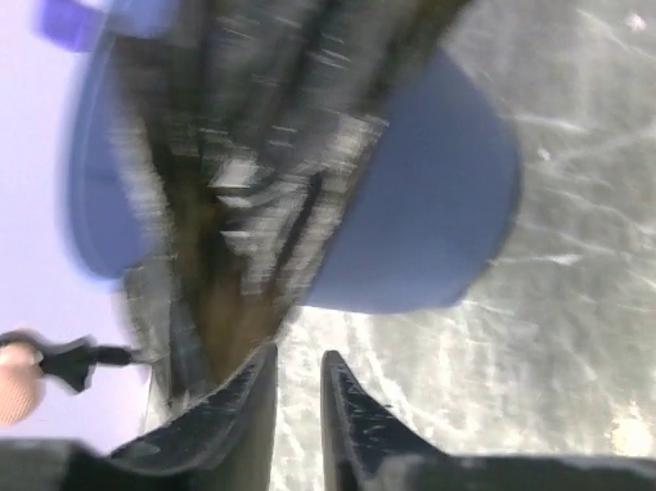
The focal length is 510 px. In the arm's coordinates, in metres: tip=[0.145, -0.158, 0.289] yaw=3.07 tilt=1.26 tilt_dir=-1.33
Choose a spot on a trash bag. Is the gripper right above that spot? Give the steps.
Trash bag: at (248, 124)
Going straight down, the gripper lands at: (590, 402)
Error right in the picture ≈ -0.031 m
Error up in the picture ≈ 0.093 m
Picture right, in the arm's axes = (cos(yaw), sin(yaw)) = (cos(3.07), sin(3.07)) = (-0.997, 0.072)
Picture up, in the arm's axes = (-sin(yaw), cos(yaw)) = (-0.072, -0.997)
Move = error right * picture right + error up * picture up = -0.031 * (-0.997, 0.072) + 0.093 * (-0.072, -0.997) = (0.024, -0.095) m
Target = tip + move = (0.145, -0.158) + (0.024, -0.095) = (0.169, -0.253) m
Length of the move = sqrt(0.024^2 + (-0.095)^2) = 0.098 m
Lined up (within 0.02 m)? 0.098 >= 0.02, so no
